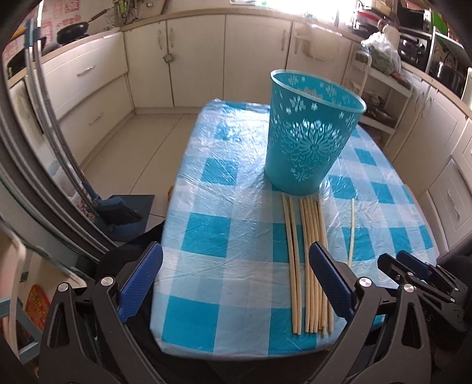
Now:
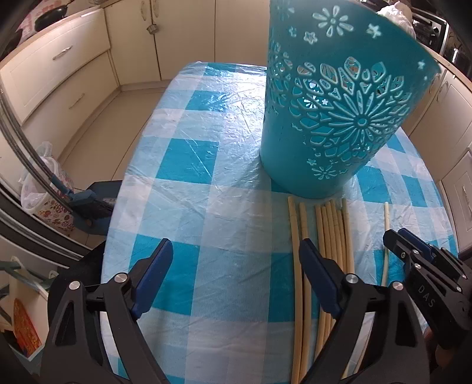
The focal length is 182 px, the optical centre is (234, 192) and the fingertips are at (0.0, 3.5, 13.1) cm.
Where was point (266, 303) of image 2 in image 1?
[271, 250]
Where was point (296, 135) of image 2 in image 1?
[284, 156]
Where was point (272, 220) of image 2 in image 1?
[272, 206]
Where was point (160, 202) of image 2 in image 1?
[204, 195]
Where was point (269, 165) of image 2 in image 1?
[270, 174]
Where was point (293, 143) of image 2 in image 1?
[282, 161]
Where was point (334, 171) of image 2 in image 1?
[306, 175]
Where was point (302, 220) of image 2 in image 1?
[291, 206]
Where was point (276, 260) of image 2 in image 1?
[275, 227]
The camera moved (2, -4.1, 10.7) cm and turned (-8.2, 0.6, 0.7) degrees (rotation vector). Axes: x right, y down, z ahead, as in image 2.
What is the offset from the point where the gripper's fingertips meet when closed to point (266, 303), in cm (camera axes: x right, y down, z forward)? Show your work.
Same point in image 1: (271, 250)
Lens distortion: too large to triangulate
Depth by eye ≈ 11.4 cm
Right of the camera ≈ 2.3 cm
Down from the camera ≈ 8.2 cm
From the fingertips = (right, down, depth) − fingertips = (2.3, 8.2, 11.4) − (0.0, 3.5, 13.1) = (2.3, 4.7, -1.7) cm
If I closed now, would that point be between the fingertips? no
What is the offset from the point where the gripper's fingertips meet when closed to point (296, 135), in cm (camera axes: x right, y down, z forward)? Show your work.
Same point in image 1: (284, 156)
Lens distortion: too large to triangulate
Depth by eye ≈ 11.2 cm
Right of the camera ≈ 4.1 cm
Down from the camera ≈ -3.8 cm
From the fingertips = (right, down, depth) − fingertips = (4.1, -3.8, 11.2) − (0.0, 3.5, 13.1) = (4.1, -7.3, -1.9) cm
If I closed now, would that point be between the fingertips? no
